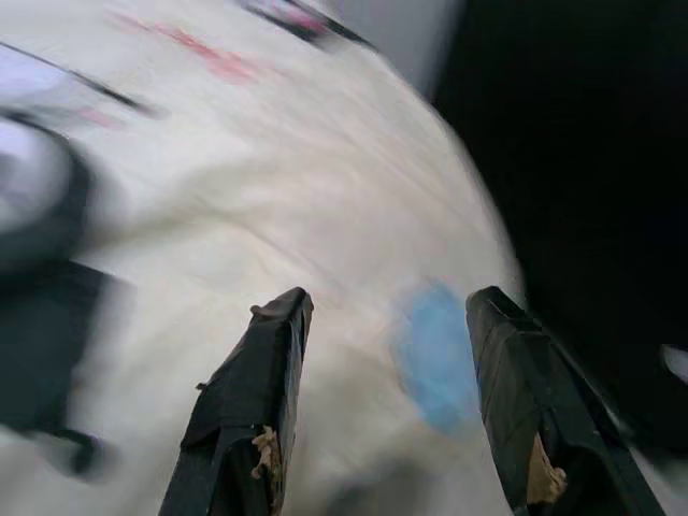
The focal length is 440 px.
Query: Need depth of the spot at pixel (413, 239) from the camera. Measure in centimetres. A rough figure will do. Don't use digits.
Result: twenty-two centimetres
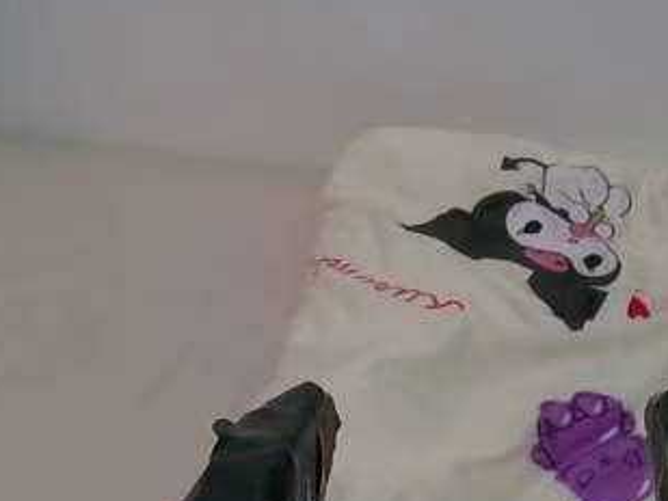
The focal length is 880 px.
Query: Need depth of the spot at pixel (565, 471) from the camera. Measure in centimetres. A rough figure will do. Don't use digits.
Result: fifty-six centimetres
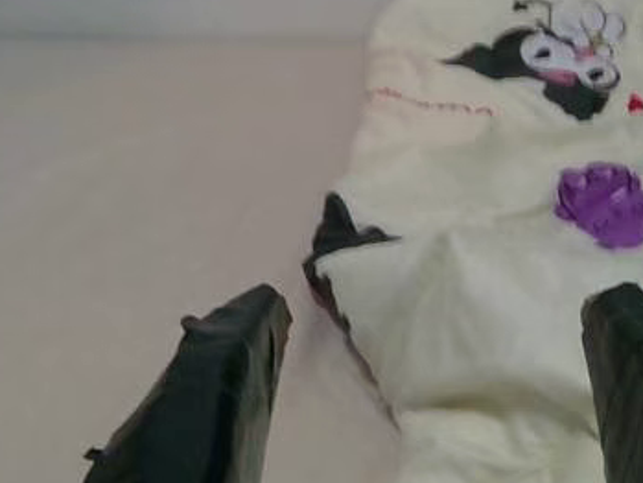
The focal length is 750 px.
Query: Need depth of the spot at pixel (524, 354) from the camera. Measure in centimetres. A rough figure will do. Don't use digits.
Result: thirty-seven centimetres
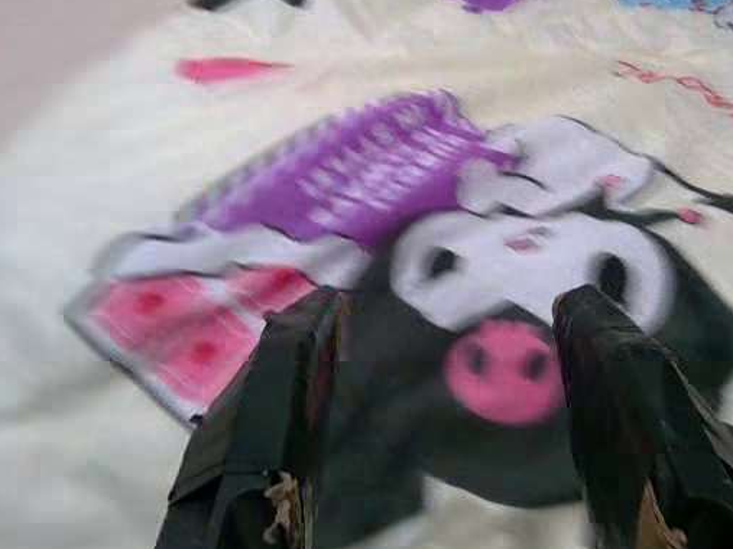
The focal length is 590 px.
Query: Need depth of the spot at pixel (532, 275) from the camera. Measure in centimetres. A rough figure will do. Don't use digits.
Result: twenty-two centimetres
